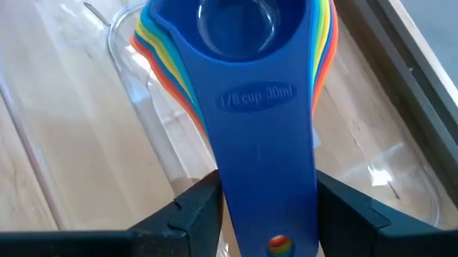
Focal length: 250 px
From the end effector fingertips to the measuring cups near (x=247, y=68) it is 2 in.
